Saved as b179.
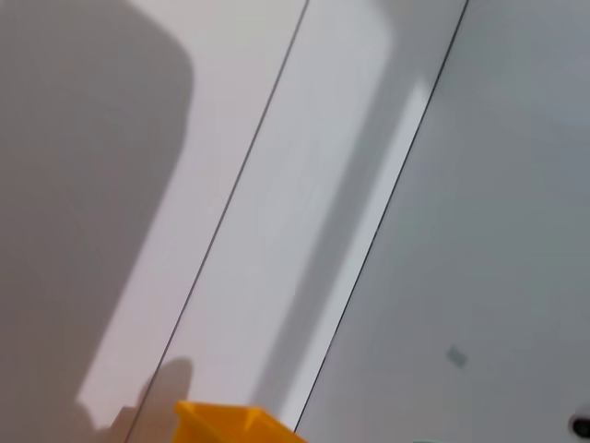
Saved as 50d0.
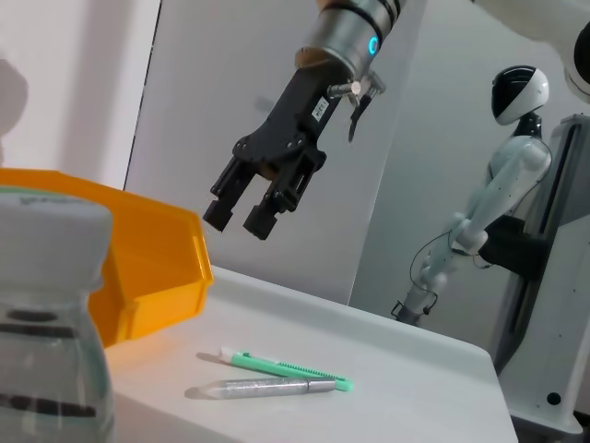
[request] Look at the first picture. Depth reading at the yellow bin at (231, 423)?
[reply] The range from the camera to the yellow bin at (231, 423) is 24.8 inches.
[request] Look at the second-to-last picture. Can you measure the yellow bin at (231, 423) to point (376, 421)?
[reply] The yellow bin at (231, 423) and point (376, 421) sit about 13.9 inches from each other.
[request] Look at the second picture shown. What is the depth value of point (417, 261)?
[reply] The distance between the lens and point (417, 261) is 82.7 inches.
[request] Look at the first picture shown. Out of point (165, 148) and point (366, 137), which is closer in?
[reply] Between point (165, 148) and point (366, 137), the one closer to the camera is point (165, 148).
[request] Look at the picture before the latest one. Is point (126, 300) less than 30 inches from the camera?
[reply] yes
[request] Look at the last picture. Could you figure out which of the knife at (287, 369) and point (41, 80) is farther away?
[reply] Of the two, the knife at (287, 369) and point (41, 80), the farther is point (41, 80).
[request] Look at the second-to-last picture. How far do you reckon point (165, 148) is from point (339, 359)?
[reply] The estimated distance from point (339, 359) to point (165, 148) is 21.5 inches.
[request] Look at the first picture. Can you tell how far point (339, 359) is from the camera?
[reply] The z-distance from the camera to point (339, 359) is 37.4 inches.
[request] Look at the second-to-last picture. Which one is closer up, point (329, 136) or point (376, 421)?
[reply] Looking at point (329, 136) and point (376, 421), the camera sits closer to point (329, 136).
